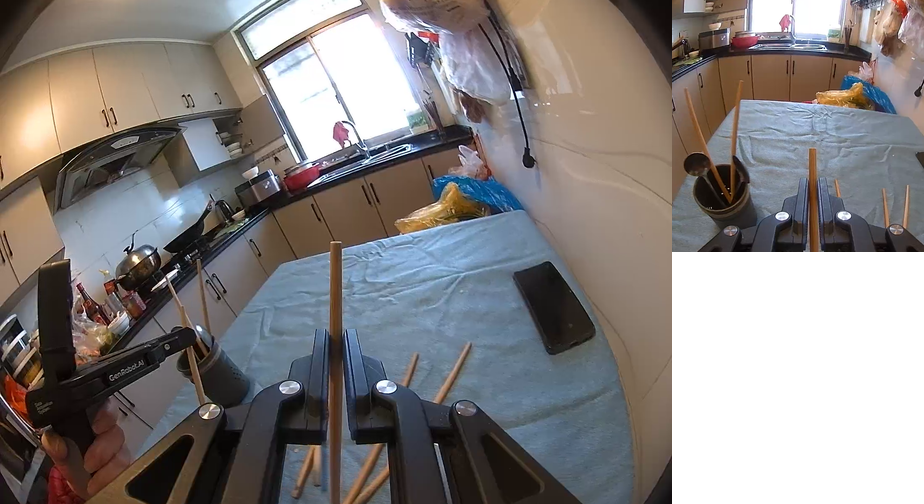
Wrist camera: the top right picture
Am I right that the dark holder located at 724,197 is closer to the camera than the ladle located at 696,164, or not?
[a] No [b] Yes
[a]
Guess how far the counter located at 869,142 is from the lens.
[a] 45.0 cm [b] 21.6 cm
[a]
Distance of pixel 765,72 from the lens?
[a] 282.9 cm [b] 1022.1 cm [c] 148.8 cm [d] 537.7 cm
[c]
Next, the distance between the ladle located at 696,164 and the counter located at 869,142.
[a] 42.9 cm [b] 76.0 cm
[a]
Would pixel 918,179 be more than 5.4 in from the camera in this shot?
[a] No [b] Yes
[b]
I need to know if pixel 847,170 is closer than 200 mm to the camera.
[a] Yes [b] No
[b]
